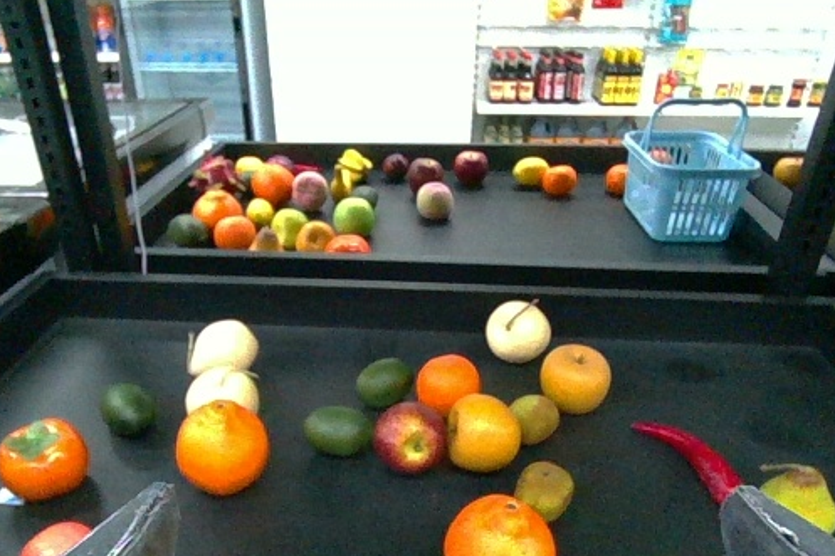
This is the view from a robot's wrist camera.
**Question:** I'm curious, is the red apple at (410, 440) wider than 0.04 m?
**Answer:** yes

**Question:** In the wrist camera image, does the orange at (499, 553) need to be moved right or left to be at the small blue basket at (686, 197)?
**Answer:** right

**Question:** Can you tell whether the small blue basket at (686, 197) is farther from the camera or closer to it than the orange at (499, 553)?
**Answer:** farther

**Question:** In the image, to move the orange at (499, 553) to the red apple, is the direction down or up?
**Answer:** up

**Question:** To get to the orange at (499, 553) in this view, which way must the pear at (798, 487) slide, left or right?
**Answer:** left

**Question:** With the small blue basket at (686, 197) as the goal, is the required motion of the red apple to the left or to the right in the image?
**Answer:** right

